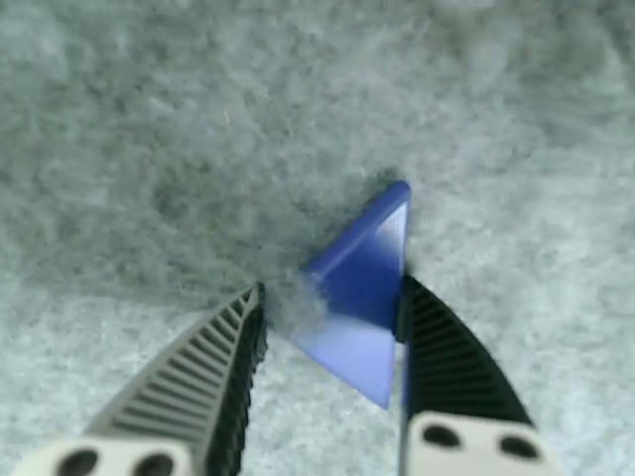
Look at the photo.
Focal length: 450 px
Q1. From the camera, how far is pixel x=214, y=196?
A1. 10.4 cm

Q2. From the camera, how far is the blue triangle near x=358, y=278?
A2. 11.1 cm

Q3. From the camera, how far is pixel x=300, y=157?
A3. 10.2 cm

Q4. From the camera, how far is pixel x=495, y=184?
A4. 11.0 cm

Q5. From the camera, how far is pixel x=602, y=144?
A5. 10.8 cm

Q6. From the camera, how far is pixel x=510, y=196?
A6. 11.1 cm

